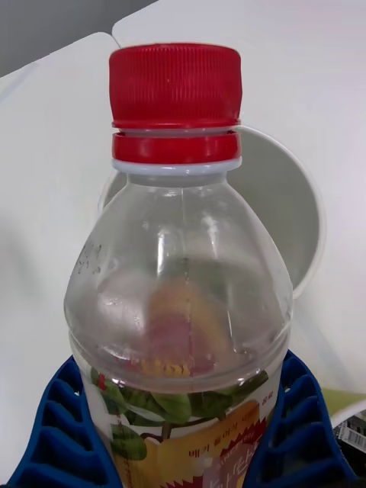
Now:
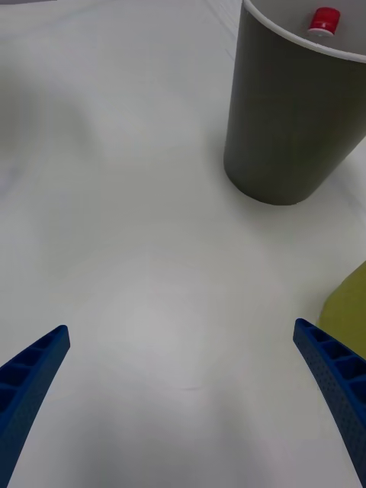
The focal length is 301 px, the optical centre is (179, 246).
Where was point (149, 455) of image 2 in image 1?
out of view
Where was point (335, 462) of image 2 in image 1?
out of view
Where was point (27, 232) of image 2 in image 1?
out of view
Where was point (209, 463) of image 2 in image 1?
out of view
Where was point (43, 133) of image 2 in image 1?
out of view
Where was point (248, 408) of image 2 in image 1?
out of view
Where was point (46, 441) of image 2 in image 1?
out of view
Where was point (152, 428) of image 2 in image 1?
out of view
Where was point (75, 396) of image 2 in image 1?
out of view
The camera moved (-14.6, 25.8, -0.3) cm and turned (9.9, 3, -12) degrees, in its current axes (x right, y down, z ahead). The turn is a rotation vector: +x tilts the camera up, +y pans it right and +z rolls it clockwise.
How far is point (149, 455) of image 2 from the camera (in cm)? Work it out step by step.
Same point in image 1: out of view, so can't triangulate
Depth by eye ≈ 28.6 cm
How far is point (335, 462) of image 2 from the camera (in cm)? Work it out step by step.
Same point in image 1: out of view, so can't triangulate
Depth by eye ≈ 29.7 cm
